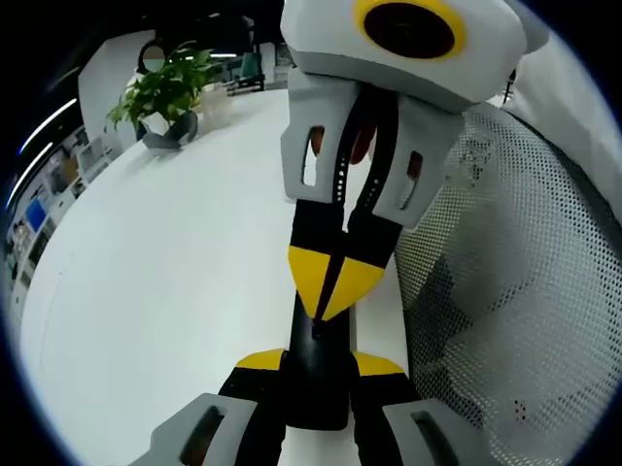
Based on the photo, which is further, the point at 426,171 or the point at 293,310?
the point at 293,310

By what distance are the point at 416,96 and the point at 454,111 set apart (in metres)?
0.019

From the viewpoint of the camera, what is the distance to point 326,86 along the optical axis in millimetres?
72

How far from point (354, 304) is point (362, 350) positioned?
0.038 m

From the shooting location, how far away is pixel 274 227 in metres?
0.206

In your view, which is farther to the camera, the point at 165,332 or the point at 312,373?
the point at 165,332

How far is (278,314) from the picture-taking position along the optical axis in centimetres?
14.8

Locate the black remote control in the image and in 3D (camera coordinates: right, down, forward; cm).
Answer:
(316,374), at (-0.3, 7.1, 10.2)

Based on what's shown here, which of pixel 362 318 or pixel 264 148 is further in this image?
pixel 264 148

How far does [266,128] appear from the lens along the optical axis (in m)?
0.427

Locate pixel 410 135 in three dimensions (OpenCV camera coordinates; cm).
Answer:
(4.2, -5.3, 7.8)

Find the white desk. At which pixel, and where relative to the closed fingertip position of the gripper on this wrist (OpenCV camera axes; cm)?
(165, 282), offset (-15.3, -1.7, 3.6)

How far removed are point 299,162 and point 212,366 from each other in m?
0.149

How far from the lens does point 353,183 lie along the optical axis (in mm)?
254

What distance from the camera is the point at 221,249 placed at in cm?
18.8

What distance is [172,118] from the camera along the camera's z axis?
1.235 feet

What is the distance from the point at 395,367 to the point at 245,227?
0.187 meters

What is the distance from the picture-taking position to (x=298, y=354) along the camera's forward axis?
0.110m

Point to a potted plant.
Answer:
[165, 96]

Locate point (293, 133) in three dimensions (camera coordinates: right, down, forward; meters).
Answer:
(-0.014, -0.056, 0.087)
